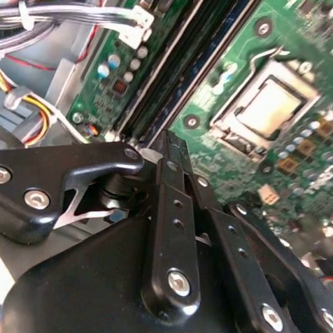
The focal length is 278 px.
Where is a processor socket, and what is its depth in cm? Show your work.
Pixel: (268, 105)
Endpoints: (229, 146), (297, 73)
Apparent size = sqrt((297 - 229)^2 + (146 - 73)^2) = 100 px
True size ≈ 6.7 cm
Distance = focal length * true size / apparent size = 278 * 6.7 / 100 = 18.6 cm
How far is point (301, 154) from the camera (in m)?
0.217
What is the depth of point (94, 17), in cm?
13.2
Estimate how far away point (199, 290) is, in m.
0.066
